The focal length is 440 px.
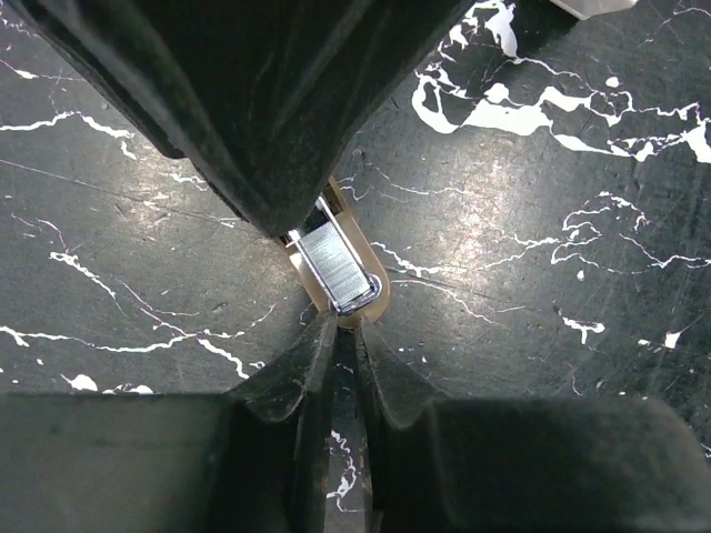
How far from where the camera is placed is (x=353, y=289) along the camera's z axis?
0.476 ft

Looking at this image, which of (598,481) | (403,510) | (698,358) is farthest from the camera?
(698,358)

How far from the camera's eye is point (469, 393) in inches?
6.31

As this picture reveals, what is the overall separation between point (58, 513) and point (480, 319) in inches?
5.82

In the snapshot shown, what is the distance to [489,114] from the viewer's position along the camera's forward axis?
0.519ft

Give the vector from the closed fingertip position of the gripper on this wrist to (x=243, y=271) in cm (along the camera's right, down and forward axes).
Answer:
(-3.6, -1.8, 0.8)

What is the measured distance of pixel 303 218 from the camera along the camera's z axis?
9.7 centimetres

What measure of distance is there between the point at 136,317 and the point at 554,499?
0.156 meters

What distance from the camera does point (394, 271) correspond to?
0.159 m

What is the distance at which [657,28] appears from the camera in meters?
0.159

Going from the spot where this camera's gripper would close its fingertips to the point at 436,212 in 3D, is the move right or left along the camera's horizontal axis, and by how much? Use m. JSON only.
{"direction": "right", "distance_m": 0.034}

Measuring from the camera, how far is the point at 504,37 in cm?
15.8

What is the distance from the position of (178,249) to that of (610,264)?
0.521 feet

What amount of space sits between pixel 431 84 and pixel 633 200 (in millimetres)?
86

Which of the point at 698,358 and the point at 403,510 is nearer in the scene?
the point at 403,510

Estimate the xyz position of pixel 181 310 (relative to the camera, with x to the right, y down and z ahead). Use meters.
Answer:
(-0.060, 0.015, 0.157)

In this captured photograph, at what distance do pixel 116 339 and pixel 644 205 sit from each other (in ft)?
0.658

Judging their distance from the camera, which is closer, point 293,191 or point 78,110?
point 293,191

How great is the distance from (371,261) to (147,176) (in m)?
0.086

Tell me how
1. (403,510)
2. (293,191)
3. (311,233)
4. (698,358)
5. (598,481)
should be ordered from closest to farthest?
(598,481) < (403,510) < (293,191) < (311,233) < (698,358)

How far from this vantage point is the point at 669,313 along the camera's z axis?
0.530 feet

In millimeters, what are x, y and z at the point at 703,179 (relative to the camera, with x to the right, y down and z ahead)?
(133, -34, 161)

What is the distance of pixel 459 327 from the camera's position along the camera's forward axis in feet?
0.524

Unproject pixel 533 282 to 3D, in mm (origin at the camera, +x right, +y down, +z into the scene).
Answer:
(69, 5, 160)

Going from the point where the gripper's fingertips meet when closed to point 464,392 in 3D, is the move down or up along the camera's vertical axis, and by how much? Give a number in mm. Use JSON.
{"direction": "down", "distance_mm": 27}

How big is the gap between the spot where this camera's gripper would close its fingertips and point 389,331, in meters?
0.020

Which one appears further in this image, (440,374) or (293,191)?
(440,374)
